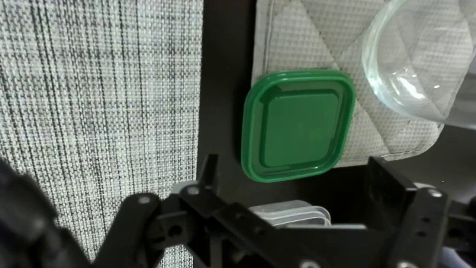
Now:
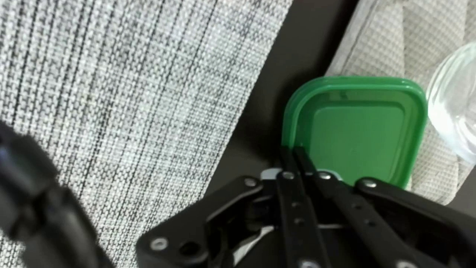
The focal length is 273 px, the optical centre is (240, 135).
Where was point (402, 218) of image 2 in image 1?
on the gripper
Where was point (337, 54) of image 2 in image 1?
[253, 62]
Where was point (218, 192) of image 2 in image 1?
on the gripper
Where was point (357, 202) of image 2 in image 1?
on the gripper
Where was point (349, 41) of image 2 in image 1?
[259, 48]
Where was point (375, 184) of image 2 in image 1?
on the gripper
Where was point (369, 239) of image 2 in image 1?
on the gripper
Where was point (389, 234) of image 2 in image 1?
on the gripper
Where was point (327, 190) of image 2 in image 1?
on the gripper
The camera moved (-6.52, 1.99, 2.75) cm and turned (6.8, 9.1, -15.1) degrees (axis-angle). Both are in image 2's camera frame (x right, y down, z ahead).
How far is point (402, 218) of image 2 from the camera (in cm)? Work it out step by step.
Match in image 1: it moves with the camera, so can't triangulate
Estimated depth ≈ 10.6 cm
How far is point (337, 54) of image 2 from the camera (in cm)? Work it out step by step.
Match in image 1: (253, 62)
Lens distortion: small
Corrected for the turn = (253, 62) rotated by (-6.8, -9.1, 15.1) degrees = (224, 96)
Shift in x = 224 - 337 = -113 px
Pixels from centre = 224 - 240 = -16 px
Depth = (focal length × move right - pixels from centre × move ahead) / shift = (273 × (-6.52) - (-16) × 2.75) / (-113) = (-1779.96 - (-44)) / (-113) = -1735.96 / (-113) = 15.4 cm
